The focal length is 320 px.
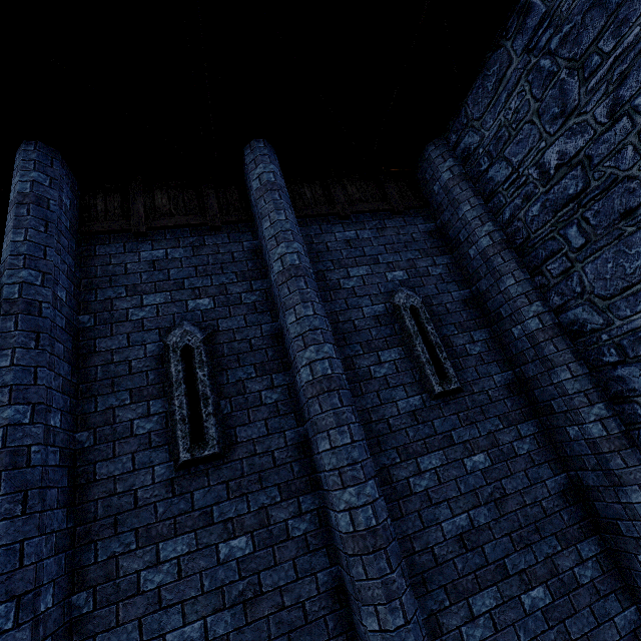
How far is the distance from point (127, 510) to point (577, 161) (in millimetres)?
6628

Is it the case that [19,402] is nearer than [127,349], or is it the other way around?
[19,402]

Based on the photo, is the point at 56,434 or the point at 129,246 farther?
the point at 129,246

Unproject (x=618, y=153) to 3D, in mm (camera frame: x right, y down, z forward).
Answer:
(3356, -1878, 3609)

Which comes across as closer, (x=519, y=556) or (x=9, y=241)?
(x=9, y=241)

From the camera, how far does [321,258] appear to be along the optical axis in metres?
5.30

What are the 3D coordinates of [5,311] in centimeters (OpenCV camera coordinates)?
(-318, -9, 324)

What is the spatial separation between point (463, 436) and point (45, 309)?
5.30 m

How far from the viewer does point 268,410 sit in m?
4.09

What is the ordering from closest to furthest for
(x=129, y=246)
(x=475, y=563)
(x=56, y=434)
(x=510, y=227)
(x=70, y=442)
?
1. (x=56, y=434)
2. (x=70, y=442)
3. (x=475, y=563)
4. (x=129, y=246)
5. (x=510, y=227)

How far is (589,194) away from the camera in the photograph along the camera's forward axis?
3947mm

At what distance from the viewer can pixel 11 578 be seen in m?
2.47

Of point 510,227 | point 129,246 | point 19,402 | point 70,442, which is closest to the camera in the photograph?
point 19,402

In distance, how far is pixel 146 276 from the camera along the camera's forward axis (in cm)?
459

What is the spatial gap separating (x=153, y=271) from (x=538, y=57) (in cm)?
600

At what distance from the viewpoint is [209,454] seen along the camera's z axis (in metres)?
3.67

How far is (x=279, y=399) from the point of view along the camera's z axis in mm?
4180

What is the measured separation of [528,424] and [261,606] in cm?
413

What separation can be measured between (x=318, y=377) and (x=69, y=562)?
2.97 meters

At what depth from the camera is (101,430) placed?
12.0ft

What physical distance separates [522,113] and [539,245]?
1893mm

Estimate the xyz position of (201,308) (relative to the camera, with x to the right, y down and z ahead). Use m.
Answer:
(-1.68, -0.16, 4.54)

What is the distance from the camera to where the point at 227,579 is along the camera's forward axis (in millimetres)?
3287
